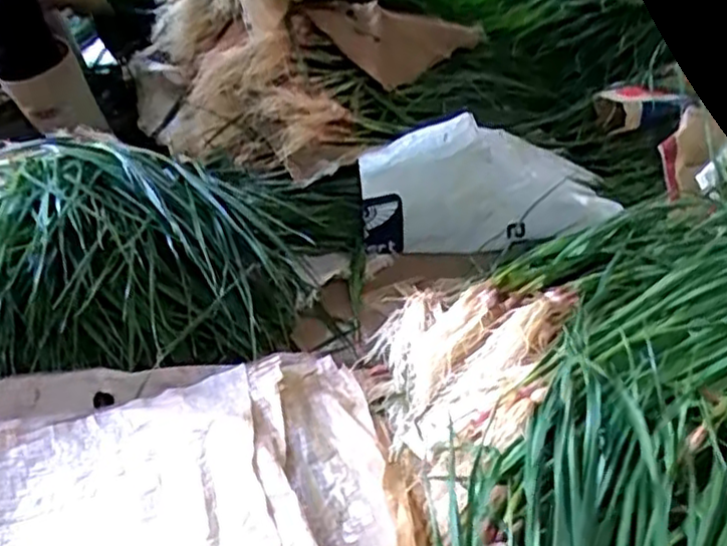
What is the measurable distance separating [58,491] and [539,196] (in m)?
0.893

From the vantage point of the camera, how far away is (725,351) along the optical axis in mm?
631

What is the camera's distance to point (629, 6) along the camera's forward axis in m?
1.672

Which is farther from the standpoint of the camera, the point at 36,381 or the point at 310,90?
the point at 310,90

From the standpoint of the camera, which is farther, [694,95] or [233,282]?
[694,95]

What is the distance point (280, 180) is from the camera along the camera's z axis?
4.236ft

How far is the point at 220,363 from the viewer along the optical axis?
1015 millimetres

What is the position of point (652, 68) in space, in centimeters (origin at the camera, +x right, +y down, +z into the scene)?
(65.3, -46.2, 163.9)

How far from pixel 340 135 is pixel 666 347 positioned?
0.838 meters

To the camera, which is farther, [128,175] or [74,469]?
[128,175]

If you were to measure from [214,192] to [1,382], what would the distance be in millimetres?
489

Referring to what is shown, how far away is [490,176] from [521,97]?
1.213 feet

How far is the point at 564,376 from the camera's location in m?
0.630

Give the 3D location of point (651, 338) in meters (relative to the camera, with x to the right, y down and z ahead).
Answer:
(0.258, 0.059, 0.650)

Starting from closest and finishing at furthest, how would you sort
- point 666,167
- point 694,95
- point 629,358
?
point 629,358 → point 666,167 → point 694,95

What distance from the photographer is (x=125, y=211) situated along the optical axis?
42.57 inches

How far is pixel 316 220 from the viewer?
125.8 cm

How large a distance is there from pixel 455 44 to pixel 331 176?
1.549 ft

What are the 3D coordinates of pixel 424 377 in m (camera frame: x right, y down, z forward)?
(0.067, 0.116, 0.803)

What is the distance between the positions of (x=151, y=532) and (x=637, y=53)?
4.713 ft

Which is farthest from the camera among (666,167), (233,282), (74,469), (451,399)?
(666,167)

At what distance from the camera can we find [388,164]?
4.182 feet

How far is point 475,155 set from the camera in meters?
1.282
